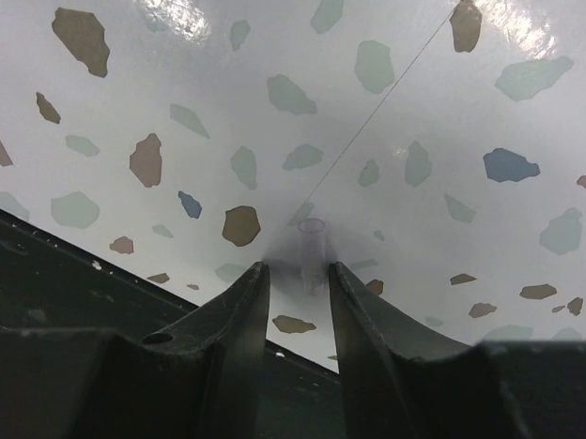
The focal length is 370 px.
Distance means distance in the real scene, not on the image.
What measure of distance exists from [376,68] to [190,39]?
0.06 m

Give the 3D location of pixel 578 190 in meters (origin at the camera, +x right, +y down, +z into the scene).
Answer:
(0.099, -0.010, 0.124)

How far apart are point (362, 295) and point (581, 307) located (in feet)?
0.37

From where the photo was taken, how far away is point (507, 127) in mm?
115

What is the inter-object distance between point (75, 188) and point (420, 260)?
136 millimetres

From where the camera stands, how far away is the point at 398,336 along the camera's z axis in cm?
7.6

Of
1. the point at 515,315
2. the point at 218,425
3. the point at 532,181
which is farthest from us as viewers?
the point at 515,315

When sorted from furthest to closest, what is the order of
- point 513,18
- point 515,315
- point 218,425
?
point 515,315 → point 513,18 → point 218,425

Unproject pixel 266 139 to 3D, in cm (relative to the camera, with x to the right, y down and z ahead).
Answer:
(-0.9, -2.7, 12.5)

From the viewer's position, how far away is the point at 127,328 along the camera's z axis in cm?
17.5

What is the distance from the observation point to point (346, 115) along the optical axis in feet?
0.39

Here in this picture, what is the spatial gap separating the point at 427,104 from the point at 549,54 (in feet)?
0.12

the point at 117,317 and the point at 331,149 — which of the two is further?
the point at 117,317

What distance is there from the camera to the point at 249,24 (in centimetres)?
10.7

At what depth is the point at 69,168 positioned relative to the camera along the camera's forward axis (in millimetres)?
137

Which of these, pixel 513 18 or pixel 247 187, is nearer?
pixel 513 18

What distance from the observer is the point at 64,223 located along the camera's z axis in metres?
0.15

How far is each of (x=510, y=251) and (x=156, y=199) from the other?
13.7 centimetres

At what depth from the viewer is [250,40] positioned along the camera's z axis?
0.359 feet

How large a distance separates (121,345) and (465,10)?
0.11 metres

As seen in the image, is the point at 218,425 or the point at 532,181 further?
the point at 532,181

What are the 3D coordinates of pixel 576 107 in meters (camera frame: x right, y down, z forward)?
(0.087, -0.034, 0.110)

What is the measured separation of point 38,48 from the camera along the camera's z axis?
11.6 centimetres
